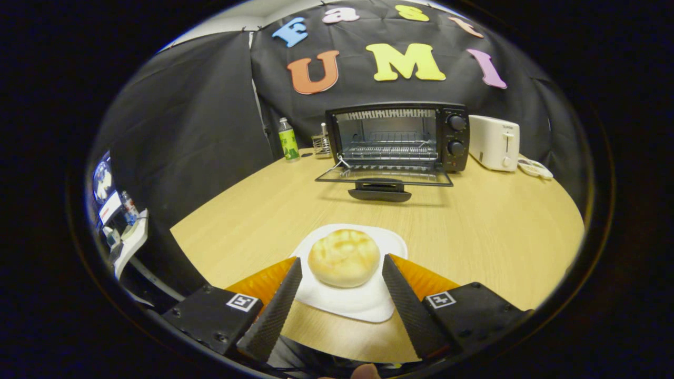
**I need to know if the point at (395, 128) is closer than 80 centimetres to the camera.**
yes

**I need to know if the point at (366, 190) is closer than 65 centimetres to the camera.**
yes

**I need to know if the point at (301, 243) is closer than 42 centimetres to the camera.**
yes

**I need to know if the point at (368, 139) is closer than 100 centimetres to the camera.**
yes

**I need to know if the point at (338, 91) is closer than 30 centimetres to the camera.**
no

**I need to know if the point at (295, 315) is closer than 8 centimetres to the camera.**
no

